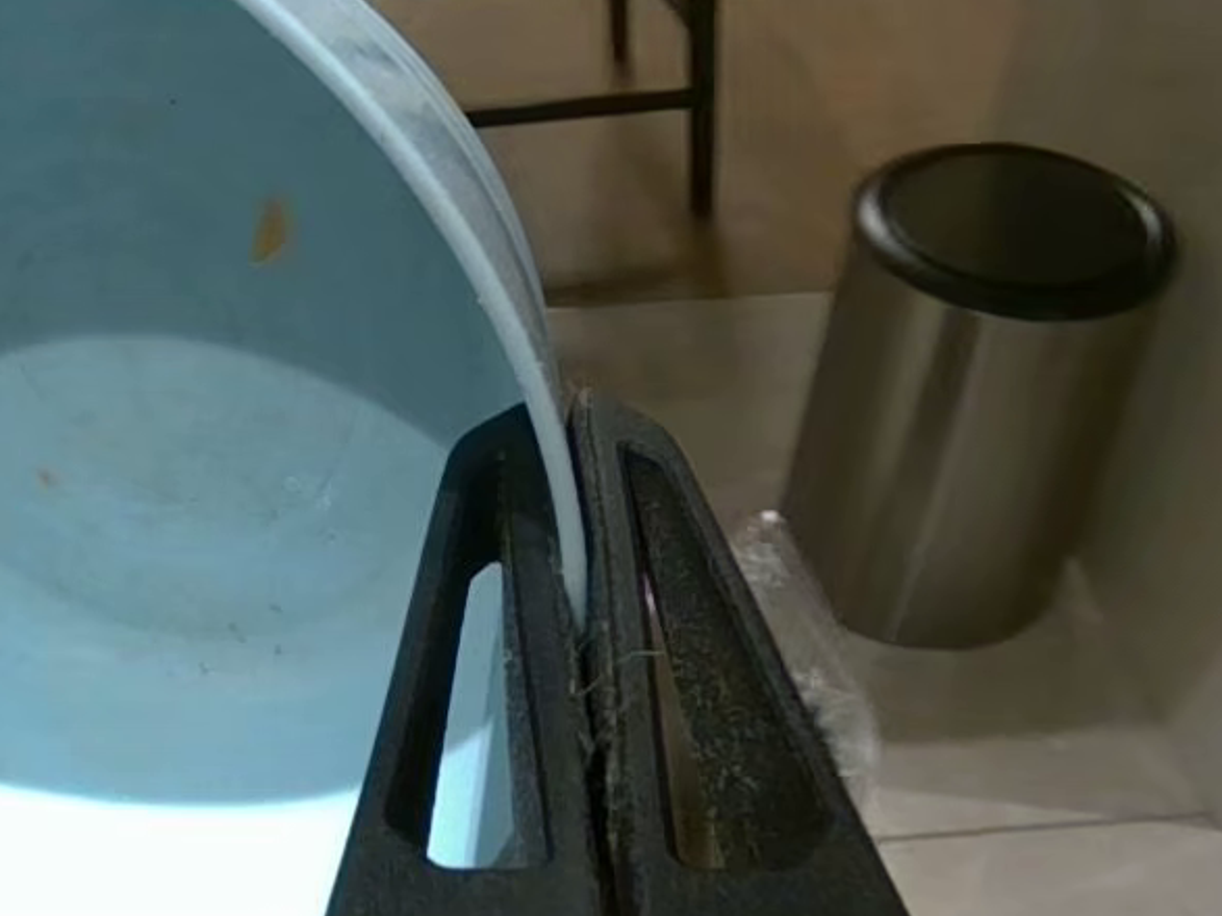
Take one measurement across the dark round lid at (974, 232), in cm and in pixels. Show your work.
Real size ≈ 19.5 cm
Edge pixels: (858, 232), (1173, 232)
Apparent size = 1173 - 858 = 315 px
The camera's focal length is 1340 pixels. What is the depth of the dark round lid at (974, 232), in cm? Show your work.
Distance from the camera = focal length · real size / apparent size = 1340 · 19.5 / 315 = 83.0 cm
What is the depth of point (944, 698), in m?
0.98
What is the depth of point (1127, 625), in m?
0.99
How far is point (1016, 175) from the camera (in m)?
0.91
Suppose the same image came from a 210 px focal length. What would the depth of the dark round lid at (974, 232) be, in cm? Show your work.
Distance from the camera = focal length · real size / apparent size = 210 · 19.5 / 315 = 13.0 cm
